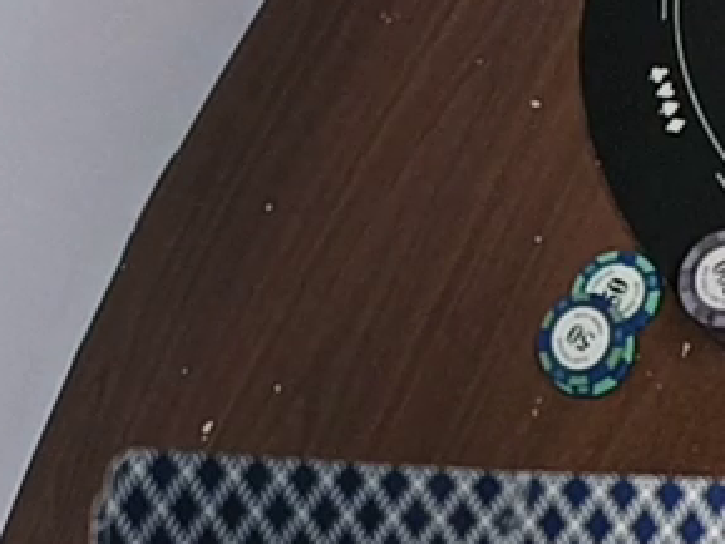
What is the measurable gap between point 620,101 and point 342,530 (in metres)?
0.359

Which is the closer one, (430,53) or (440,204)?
(440,204)

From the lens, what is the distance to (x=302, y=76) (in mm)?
555

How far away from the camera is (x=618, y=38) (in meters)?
0.401

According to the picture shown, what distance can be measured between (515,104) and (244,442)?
0.229m

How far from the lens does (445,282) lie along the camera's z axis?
0.406 metres

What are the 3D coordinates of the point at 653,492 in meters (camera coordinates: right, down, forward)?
(0.022, 0.016, 0.058)

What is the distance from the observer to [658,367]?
12.64 inches

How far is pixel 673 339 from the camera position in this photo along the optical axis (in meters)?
0.322

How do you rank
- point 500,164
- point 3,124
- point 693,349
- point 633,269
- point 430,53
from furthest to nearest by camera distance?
point 3,124, point 430,53, point 500,164, point 633,269, point 693,349

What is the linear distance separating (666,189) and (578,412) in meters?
0.105

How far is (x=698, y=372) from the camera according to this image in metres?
0.309

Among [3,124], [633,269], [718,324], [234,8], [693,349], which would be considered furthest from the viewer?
[234,8]

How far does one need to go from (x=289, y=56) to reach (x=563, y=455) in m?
0.357

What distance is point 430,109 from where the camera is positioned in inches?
18.28

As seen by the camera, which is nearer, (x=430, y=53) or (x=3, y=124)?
(x=430, y=53)

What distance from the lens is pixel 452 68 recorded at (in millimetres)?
467

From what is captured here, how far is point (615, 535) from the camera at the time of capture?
0.191ft

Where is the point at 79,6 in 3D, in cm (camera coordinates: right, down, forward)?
(-19.6, -18.9, 55.1)

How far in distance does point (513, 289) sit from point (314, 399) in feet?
0.390

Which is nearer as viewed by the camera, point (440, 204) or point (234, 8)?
point (440, 204)

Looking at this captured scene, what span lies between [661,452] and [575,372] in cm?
5.0

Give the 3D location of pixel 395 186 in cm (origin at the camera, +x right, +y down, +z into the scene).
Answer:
(1.7, -4.6, 45.5)
